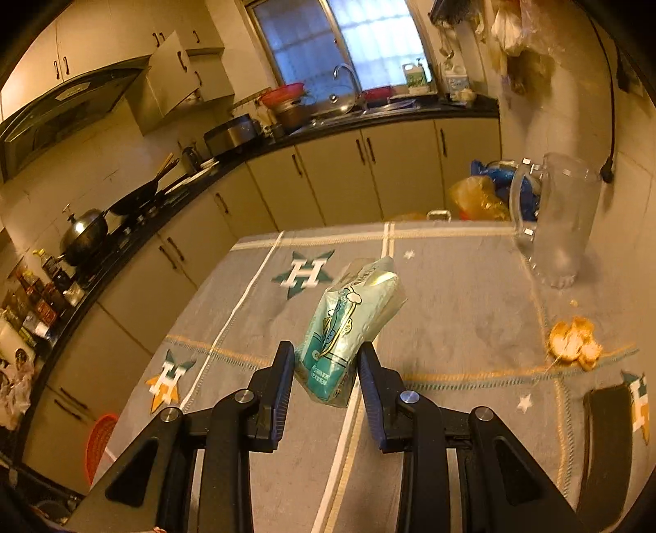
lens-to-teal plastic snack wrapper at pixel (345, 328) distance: 11.5 cm
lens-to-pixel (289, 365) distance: 10.3 cm
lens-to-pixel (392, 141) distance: 106.6 cm
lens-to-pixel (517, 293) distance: 23.7 cm
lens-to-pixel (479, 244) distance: 31.4 cm
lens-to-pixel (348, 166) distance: 123.8 cm
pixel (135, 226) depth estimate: 90.5 cm
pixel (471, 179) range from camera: 61.2 cm
